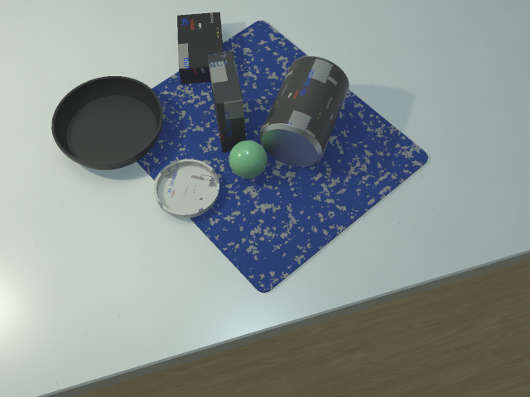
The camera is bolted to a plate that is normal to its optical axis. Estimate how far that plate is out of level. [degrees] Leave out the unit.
31
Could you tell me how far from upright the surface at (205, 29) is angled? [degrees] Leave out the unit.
90
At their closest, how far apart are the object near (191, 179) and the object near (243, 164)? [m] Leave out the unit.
0.018
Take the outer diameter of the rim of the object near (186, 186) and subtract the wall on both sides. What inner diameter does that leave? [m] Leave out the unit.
0.068
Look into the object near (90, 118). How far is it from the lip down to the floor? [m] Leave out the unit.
0.023
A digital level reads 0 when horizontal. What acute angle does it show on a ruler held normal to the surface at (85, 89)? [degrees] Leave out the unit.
14
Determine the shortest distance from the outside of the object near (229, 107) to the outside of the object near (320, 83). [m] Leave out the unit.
0.018
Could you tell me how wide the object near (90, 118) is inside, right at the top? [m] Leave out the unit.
0.123
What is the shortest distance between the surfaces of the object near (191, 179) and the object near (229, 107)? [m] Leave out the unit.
0.028
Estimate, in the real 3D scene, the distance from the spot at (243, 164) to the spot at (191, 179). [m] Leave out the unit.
0.069
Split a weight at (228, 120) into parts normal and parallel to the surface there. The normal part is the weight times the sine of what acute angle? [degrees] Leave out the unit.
0
